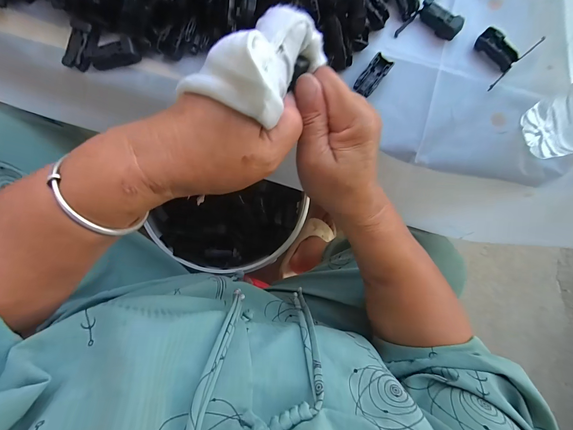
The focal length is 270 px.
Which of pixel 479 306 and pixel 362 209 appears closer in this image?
pixel 362 209

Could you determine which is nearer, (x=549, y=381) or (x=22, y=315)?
(x=22, y=315)

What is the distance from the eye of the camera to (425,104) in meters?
0.29

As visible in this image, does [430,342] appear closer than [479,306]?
Yes

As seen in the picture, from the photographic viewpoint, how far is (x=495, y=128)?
0.29m

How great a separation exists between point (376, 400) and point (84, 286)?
0.33m

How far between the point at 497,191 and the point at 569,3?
0.711 feet

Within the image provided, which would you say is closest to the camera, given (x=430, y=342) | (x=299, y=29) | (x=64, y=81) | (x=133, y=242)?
(x=299, y=29)

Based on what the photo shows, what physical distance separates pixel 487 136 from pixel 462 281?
0.546ft

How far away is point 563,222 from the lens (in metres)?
0.25

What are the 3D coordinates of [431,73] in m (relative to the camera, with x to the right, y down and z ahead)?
(0.153, -0.150, 0.288)

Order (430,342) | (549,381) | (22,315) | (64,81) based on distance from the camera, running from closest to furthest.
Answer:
(22,315), (430,342), (64,81), (549,381)

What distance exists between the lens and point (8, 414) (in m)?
0.12

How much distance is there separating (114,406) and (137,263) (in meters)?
0.27

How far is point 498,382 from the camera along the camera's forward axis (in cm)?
22.0

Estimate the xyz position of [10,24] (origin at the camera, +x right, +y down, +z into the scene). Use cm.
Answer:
(-27.5, -19.0, 27.1)

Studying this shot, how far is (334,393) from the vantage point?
18.5cm

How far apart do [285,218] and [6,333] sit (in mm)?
363

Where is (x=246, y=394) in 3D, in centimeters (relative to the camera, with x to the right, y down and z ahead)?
(-2.5, 11.1, 16.9)

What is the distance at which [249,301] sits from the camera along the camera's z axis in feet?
0.99

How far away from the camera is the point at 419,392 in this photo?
0.22 meters

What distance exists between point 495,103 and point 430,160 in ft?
0.31

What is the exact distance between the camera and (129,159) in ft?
0.48
